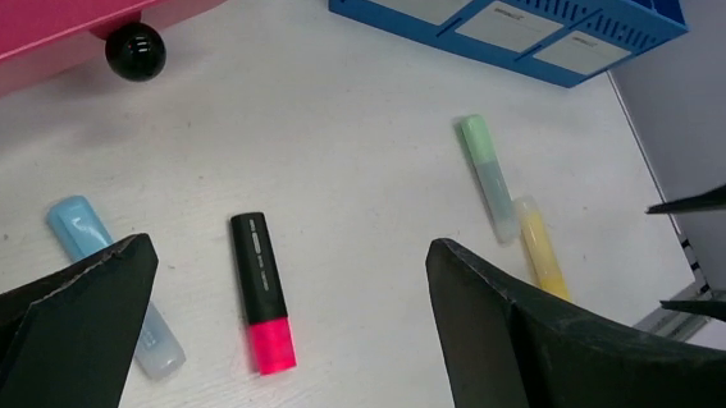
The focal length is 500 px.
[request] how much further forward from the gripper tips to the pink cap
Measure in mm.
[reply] 45 millimetres
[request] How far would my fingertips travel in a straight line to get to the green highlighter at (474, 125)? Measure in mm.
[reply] 354 millimetres
